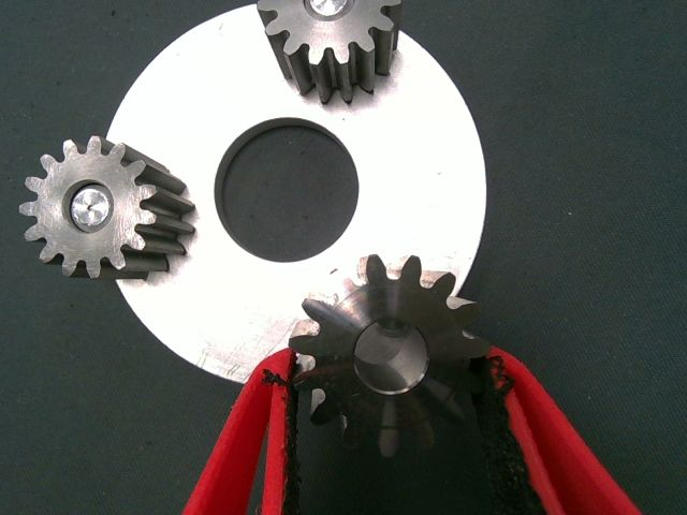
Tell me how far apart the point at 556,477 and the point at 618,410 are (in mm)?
102

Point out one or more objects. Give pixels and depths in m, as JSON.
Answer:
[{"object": "smaller gear", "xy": [392, 348], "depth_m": 0.090}]

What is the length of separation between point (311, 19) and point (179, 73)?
0.192ft

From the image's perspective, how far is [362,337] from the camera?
0.089m

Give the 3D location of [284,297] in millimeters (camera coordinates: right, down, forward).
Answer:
(-23, 16, 145)

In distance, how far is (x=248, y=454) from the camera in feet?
0.245

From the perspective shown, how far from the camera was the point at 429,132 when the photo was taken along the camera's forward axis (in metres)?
0.146

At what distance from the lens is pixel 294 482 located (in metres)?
0.067

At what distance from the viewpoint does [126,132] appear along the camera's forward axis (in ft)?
0.494

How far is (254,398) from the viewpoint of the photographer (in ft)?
0.262

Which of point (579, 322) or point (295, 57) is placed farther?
point (579, 322)

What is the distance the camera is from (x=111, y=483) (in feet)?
0.496

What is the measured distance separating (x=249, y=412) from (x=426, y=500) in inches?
4.00

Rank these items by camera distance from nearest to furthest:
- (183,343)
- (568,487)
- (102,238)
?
(568,487) < (102,238) < (183,343)

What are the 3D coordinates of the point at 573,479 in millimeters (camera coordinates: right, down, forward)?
(36, 36, 65)

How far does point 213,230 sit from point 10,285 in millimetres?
86

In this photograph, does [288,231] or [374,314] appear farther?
[288,231]

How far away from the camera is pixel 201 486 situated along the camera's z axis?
0.063m
